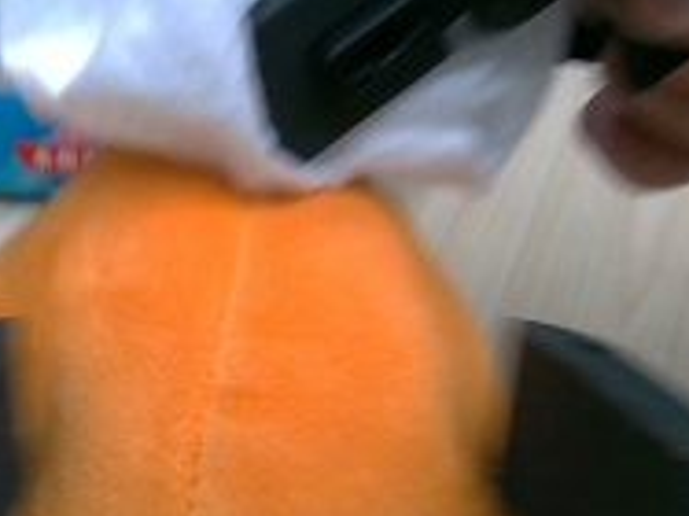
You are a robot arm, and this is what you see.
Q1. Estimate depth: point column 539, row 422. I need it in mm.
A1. 92mm

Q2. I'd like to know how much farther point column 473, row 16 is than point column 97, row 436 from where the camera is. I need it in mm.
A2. 37mm

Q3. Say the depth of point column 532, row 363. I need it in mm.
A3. 94mm

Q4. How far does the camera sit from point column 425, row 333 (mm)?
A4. 110mm

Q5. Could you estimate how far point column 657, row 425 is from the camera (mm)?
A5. 76mm

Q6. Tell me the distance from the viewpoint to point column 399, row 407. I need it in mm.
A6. 107mm

